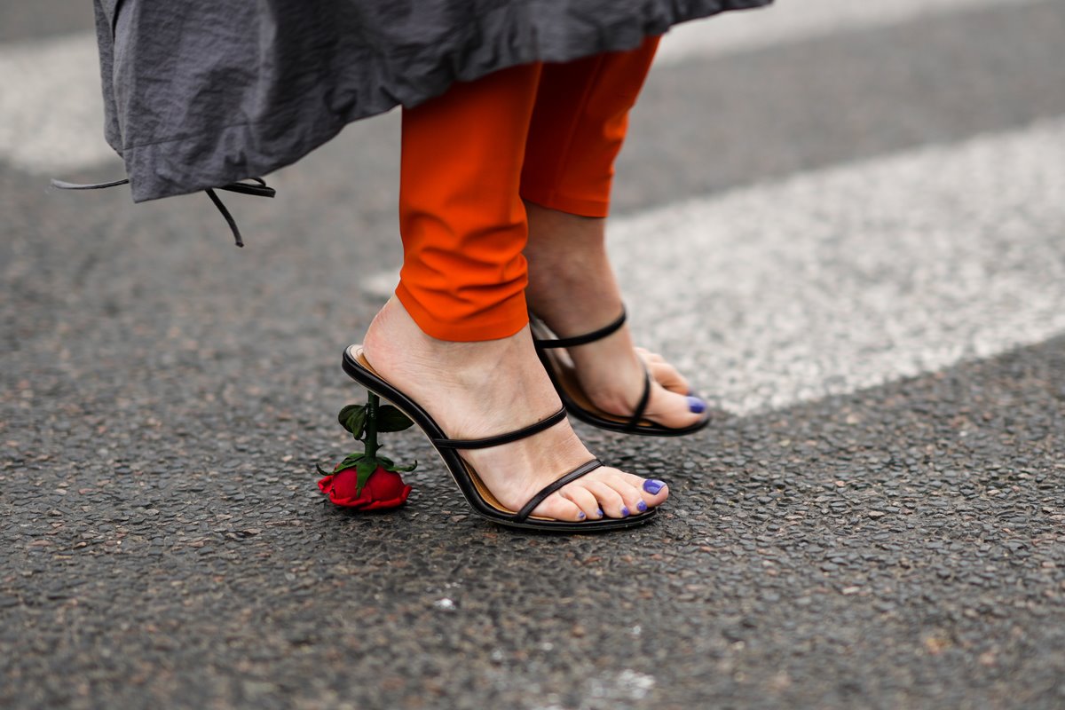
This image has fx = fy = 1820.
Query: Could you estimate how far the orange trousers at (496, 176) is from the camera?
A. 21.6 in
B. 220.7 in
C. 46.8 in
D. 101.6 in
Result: C.
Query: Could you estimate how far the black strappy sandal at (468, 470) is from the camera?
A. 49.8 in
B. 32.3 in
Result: A.
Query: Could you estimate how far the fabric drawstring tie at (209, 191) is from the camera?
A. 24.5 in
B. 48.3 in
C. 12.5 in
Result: B.
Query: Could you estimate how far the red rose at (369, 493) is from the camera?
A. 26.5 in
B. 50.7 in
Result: B.
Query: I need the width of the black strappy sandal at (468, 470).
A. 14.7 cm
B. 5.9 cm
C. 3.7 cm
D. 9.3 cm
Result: D.
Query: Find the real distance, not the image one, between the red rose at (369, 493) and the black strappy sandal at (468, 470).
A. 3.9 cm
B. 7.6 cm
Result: B.
